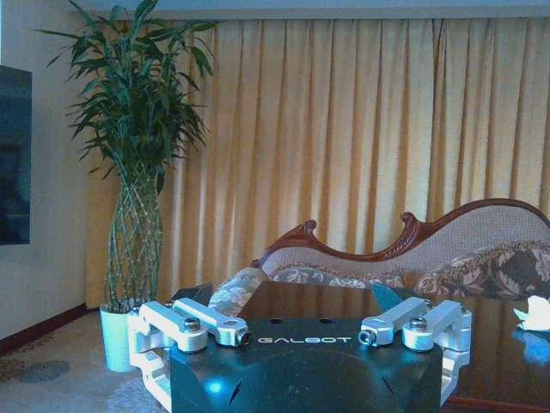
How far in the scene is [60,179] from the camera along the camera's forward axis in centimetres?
242.3

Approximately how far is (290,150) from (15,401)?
213.7 cm

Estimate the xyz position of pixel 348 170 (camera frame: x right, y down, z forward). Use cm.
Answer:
(52.7, -29.1, 248.7)

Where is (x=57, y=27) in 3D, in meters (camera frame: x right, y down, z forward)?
(-1.484, -1.232, 2.271)

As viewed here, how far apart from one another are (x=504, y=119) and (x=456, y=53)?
57.6 cm

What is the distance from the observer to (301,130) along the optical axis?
252.8 centimetres

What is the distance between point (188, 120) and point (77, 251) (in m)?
1.435

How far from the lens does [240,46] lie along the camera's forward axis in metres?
2.561

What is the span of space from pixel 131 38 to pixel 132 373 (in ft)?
6.053

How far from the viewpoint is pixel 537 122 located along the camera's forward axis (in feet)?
7.762

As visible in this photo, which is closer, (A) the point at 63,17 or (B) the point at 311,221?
(B) the point at 311,221

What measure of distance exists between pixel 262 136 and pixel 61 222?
1.603 meters

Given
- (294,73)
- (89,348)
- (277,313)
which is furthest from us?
(294,73)

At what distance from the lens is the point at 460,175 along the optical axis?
2453mm

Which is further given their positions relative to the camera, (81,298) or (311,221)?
(81,298)

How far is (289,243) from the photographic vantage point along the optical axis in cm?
200.4

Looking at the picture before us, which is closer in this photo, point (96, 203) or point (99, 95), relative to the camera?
point (99, 95)

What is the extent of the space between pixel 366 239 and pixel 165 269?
1553mm

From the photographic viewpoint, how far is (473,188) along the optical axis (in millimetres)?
2434

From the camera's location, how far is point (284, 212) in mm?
2563

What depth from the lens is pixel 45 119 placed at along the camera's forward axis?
226.2 cm

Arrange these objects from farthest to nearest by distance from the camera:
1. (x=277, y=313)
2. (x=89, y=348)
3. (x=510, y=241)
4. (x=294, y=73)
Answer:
(x=294, y=73) → (x=89, y=348) → (x=510, y=241) → (x=277, y=313)

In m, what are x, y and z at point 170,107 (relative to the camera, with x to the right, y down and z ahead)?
(-0.606, -0.590, 1.928)
